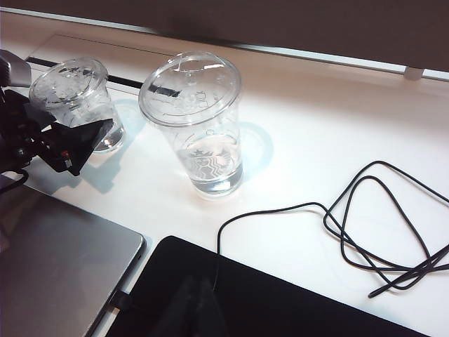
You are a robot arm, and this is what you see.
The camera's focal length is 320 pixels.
Looking at this frame, how far are the fingertips from the upright cup at (76, 98) in cm? Round it.
Answer:
35 cm
